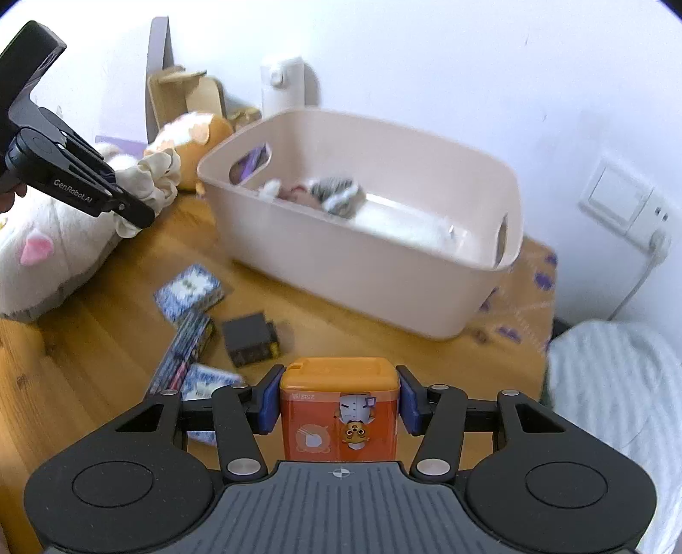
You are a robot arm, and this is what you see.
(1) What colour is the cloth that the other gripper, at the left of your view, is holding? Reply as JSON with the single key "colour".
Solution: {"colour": "white"}
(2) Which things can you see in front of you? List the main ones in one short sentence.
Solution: I can see a large bin, a few small boxes, a small container in my gripper, plush toys, another gripper holding a cloth, and a wall socket with a plug in it.
(3) What distance is the black box @ (250,337) from the camera at? Reply in plain English.
Solution: It's roughly 25.6 centimeters from the lens.
(4) the depth at the spot at pixel (280,247)? Reply in plain English.
Solution: Around 28.0 centimeters.
(5) Between the orange box @ (339,410) and the spot at pixel (175,251), what's closest to the camera? Reply in plain English.
Solution: The orange box @ (339,410) is closer.
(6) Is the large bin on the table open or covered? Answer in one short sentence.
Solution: The large bin is open at the top, with a few items inside it.
